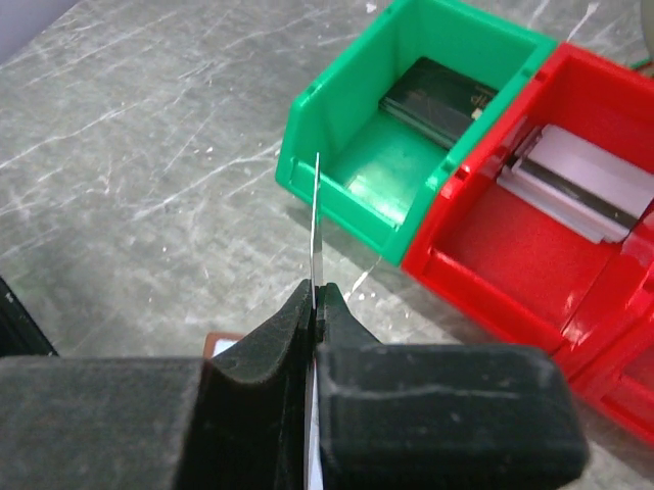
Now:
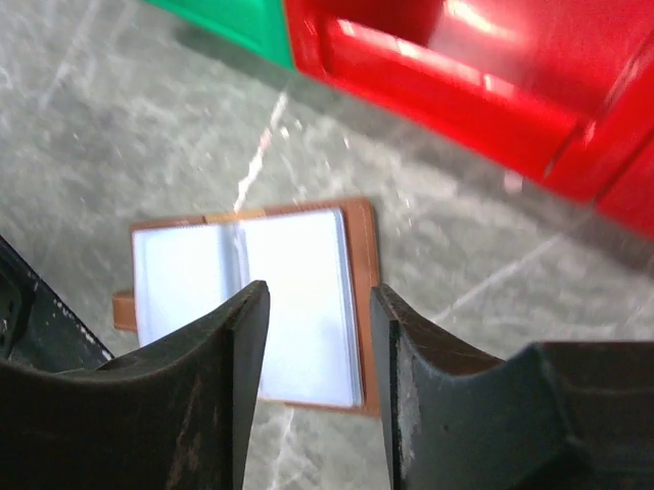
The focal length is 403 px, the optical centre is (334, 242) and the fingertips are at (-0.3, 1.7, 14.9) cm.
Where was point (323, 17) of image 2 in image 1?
[434, 248]
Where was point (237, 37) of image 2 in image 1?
[364, 237]
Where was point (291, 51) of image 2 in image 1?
[404, 257]
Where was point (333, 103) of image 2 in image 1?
[401, 288]
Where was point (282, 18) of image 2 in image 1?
[409, 240]
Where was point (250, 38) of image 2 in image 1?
[375, 241]
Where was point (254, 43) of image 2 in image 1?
[377, 244]
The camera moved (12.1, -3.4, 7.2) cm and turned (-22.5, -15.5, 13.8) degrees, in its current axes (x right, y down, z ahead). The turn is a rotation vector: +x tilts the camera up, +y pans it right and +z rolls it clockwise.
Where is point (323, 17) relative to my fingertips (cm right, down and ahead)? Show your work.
In image 1: (434, 248)
Lens distortion: small
With the camera's turn undone = (434, 248) rotated by (22.5, 15.5, -13.8) degrees = (555, 27)
Parallax in x = 555 - 323 = 232 px
Pixels from centre = 555 - 334 = 221 px
Depth = (focal length * move right - pixels from centre * move ahead) / parallax = (403 * 12.1 - 221 * 7.2) / 232 = (4876.3 - 1591.2) / 232 = 3285.1 / 232 = 14.2 cm
Right of the camera = (x - centre x) * depth / focal length = (323 - 334) * 14.2 / 403 = -0.4 cm
Down from the camera = (y - centre y) * depth / focal length = (17 - 242) * 14.2 / 403 = -7.9 cm
Offset = (right, down, depth) - fingertips = (-0.4, -7.9, 14.2) - (-0.3, 1.7, 14.9) = (-0.1, -9.6, -0.7) cm
Would closing now pinch that exact spot? no
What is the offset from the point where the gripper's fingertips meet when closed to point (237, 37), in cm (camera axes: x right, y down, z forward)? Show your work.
In image 1: (364, 237)
Lens distortion: small
With the camera's turn undone = (364, 237) rotated by (22.5, 15.5, -13.8) degrees = (464, 41)
Parallax in x = 464 - 237 = 227 px
Pixels from centre = 464 - 334 = 130 px
Depth = (focal length * move right - pixels from centre * move ahead) / parallax = (403 * 12.1 - 130 * 7.2) / 227 = (4876.3 - 936) / 227 = 3940.3 / 227 = 17.4 cm
Right of the camera = (x - centre x) * depth / focal length = (237 - 334) * 17.4 / 403 = -4.2 cm
Down from the camera = (y - centre y) * depth / focal length = (37 - 242) * 17.4 / 403 = -8.9 cm
Offset = (right, down, depth) - fingertips = (-4.2, -8.9, 17.4) - (-0.3, 1.7, 14.9) = (-3.9, -10.6, 2.5) cm
Would closing now pinch that exact spot? no
